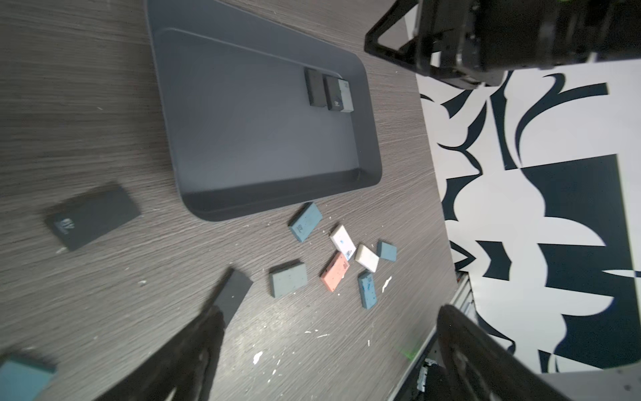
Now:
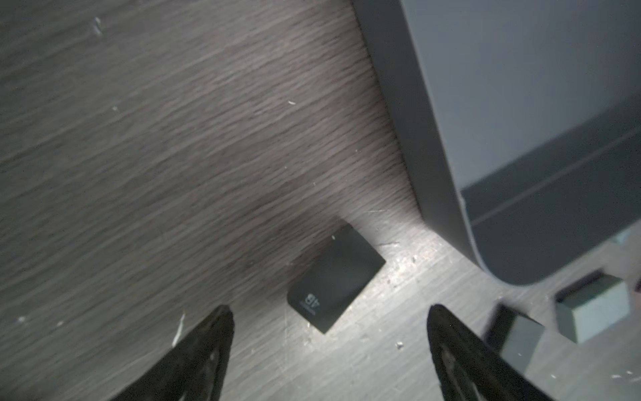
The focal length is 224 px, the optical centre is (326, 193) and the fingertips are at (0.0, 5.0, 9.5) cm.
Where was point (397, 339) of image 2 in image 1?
[141, 278]
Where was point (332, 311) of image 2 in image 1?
[84, 236]
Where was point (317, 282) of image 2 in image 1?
[78, 213]
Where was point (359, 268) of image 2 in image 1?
[120, 212]
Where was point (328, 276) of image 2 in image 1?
[90, 210]
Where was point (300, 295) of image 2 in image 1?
[57, 218]
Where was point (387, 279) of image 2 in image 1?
[144, 232]
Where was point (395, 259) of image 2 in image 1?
[154, 220]
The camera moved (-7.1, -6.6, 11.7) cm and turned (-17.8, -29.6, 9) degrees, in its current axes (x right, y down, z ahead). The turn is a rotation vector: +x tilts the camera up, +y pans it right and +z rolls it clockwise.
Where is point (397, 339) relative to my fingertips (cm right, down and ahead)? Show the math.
Same point in image 1: (141, 278)
Lens distortion: small
With the camera's turn undone = (141, 278) rotated by (17.8, 29.6, -9) degrees = (299, 207)
Shift in y = 207 - 339 = -132 px
Pixels from centre = 207 - 193 = 14 px
Depth = (focal length * move down - pixels from centre * move ahead) / shift = (224 * (-6.6) - 14 * 11.7) / (-132) = (-1478.4 - 163.8) / (-132) = -1642.2 / (-132) = 12.4 cm
Right of the camera: about 4.0 cm
Down from the camera: about 7.6 cm
From the fingertips = (right, down, depth) - fingertips = (4.0, 7.6, 12.4) - (0.0, 5.0, 9.5) = (4.0, 2.6, 2.9) cm
Is that point where the fingertips would close? no
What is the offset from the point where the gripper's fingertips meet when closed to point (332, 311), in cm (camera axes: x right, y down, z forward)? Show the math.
Same point in image 1: (84, 236)
Lens distortion: small
With the camera's turn undone = (84, 236) rotated by (17.8, 29.6, -9) degrees = (259, 181)
Shift in y = 181 - 311 = -130 px
Pixels from centre = 181 - 193 = -12 px
Depth = (focal length * move down - pixels from centre * move ahead) / shift = (224 * (-6.6) - (-12) * 11.7) / (-130) = (-1478.4 - (-140.4)) / (-130) = -1338 / (-130) = 10.3 cm
Right of the camera: about 0.3 cm
Down from the camera: about 5.1 cm
From the fingertips = (right, down, depth) - fingertips = (0.3, 5.1, 10.3) - (0.0, 5.0, 9.5) = (0.3, 0.1, 0.8) cm
Is that point where the fingertips would close? maybe
